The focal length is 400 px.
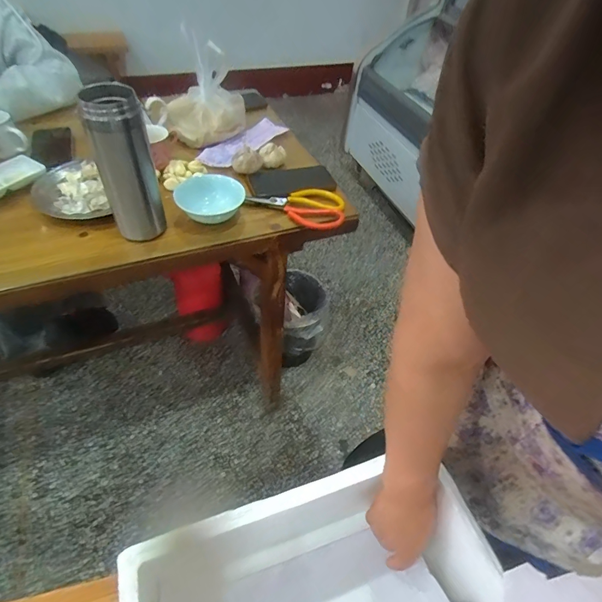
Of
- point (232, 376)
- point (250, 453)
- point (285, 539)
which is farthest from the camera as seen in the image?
point (232, 376)

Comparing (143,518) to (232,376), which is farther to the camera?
(232,376)

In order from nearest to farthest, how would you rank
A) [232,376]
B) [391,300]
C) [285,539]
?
[285,539] < [232,376] < [391,300]

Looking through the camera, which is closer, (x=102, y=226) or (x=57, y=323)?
(x=102, y=226)

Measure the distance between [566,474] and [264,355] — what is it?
72.4 cm

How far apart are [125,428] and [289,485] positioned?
51.6cm

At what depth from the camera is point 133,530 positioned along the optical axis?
1.008 meters

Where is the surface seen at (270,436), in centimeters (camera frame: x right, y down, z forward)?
(-9.3, 40.8, 119.1)

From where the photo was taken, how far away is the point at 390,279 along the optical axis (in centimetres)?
169.5

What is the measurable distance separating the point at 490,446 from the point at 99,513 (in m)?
0.996

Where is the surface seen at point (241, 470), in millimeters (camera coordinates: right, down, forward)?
(-170, 481, 1121)

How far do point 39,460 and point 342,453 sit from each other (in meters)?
0.852

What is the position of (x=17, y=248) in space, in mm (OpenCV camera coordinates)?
(-428, -79, 598)

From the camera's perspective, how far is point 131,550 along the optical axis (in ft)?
1.427

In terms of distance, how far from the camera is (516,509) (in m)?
0.495

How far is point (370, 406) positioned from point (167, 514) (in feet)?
2.181

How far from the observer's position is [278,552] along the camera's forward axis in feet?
1.976

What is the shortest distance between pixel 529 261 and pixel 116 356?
136.9 centimetres

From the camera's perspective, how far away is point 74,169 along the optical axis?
73.5cm

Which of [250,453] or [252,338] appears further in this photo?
[252,338]

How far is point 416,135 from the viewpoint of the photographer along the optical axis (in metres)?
2.039

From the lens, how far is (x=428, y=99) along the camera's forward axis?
78.08 inches

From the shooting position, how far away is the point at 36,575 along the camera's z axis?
0.929 meters
